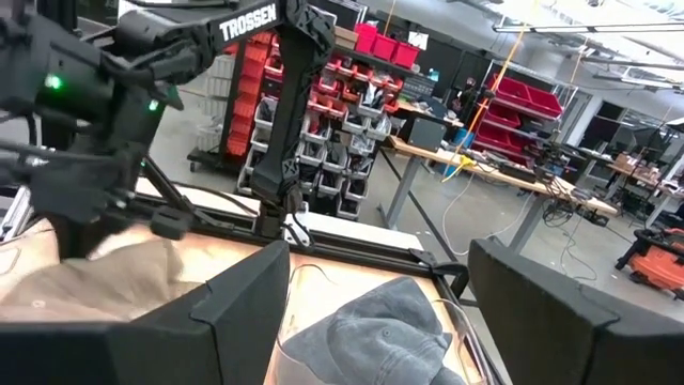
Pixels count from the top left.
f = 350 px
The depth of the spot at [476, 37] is four hundred seventy-nine centimetres.
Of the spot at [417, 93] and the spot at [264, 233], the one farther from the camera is the spot at [417, 93].
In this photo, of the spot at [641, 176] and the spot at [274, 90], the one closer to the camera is the spot at [274, 90].
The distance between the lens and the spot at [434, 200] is three hundred sixty-nine centimetres.
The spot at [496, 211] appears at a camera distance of four hundred two centimetres.
